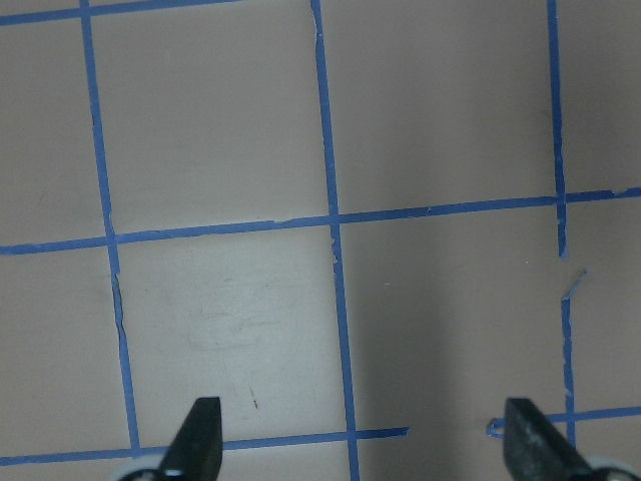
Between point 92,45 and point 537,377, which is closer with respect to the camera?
point 92,45

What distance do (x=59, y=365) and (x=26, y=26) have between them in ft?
1.17

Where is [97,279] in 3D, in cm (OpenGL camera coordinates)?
(-24.8, -4.2, -50.2)

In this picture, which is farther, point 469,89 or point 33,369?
point 33,369

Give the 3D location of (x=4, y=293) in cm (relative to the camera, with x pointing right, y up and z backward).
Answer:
(-34.9, -5.8, -50.2)

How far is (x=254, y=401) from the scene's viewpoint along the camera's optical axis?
0.52 meters

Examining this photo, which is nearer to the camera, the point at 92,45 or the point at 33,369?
the point at 92,45

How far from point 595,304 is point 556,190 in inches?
5.21

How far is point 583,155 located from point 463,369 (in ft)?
0.85

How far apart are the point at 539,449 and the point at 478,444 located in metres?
0.46

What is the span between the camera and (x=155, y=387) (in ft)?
1.69

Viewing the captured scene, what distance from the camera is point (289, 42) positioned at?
473 mm

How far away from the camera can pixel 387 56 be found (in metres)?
0.47

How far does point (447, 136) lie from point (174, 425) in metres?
0.43

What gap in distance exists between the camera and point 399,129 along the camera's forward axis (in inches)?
19.07

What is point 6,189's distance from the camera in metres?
0.49

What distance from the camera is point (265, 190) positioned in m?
0.49

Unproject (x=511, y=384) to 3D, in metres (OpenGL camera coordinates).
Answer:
(0.202, -0.160, -0.517)

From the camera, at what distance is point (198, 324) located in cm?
50.8

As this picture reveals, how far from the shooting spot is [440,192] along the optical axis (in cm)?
49.3

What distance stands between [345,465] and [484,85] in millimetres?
437
